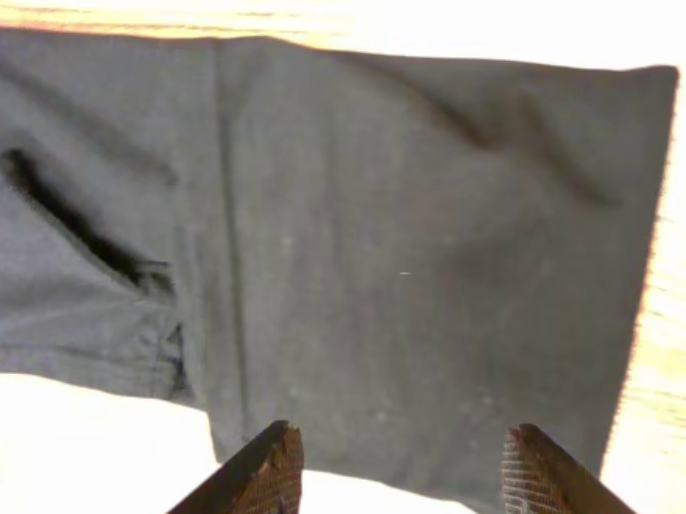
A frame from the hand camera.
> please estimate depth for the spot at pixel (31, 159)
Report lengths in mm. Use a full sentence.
The estimated depth of the spot at pixel (31, 159) from the camera is 269mm.
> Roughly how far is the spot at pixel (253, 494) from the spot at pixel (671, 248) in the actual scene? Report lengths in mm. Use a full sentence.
Measured in 3D, the distance from the spot at pixel (253, 494) to the spot at pixel (671, 248) is 174mm.
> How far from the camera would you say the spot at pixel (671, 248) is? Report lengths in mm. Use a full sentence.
The distance from the camera to the spot at pixel (671, 248) is 175mm.
